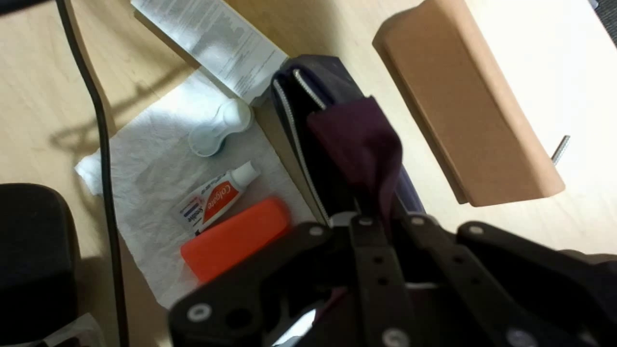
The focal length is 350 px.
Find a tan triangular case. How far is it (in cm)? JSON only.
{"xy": [475, 115], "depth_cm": 25.5}
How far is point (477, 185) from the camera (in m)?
0.282
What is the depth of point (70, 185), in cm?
35.8
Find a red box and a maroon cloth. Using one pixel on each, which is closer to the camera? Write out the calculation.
Red box: at (236, 238), depth: about 32.2 cm
Maroon cloth: at (359, 137), depth: about 15.1 cm
Comparison: 15.1 < 32.2
Closer to the camera: maroon cloth
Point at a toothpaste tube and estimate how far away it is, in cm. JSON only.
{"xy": [217, 197], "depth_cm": 32.2}
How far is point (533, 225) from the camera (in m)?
0.307
